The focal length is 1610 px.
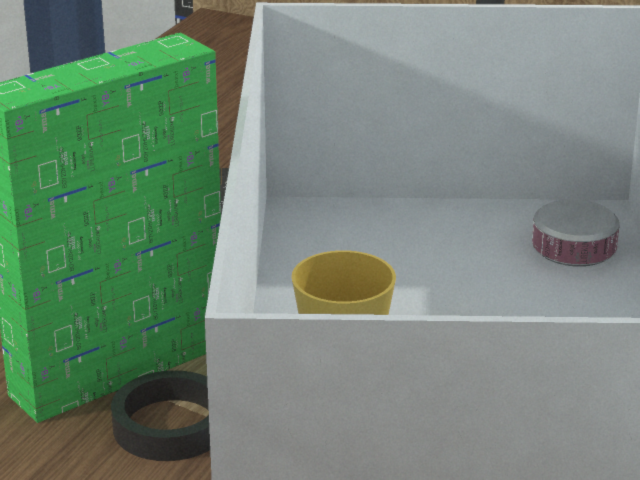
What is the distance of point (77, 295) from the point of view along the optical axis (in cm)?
133.8

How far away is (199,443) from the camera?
1.32m

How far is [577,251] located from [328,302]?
0.33m

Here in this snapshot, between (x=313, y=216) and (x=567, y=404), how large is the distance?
1.972 feet

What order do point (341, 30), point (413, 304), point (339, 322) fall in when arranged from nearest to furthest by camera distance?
point (339, 322), point (413, 304), point (341, 30)

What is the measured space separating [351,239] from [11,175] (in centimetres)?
47.7

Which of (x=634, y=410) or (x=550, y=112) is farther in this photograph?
(x=550, y=112)

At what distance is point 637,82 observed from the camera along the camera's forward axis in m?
1.65

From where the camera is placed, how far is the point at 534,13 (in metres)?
1.61

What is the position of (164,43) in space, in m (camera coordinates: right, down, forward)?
(-0.130, -0.164, 1.341)

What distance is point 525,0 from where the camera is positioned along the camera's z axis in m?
2.00

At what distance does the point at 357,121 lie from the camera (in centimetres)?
167.6

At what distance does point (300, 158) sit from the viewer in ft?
5.57

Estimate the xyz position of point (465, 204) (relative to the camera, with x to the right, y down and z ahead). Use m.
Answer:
(0.154, -0.038, 1.705)

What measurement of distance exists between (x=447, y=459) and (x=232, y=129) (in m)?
0.80

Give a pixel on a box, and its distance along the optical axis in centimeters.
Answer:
[106, 220], 132.6 centimeters

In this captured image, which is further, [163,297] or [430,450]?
[163,297]

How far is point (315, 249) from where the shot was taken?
162.1 centimetres
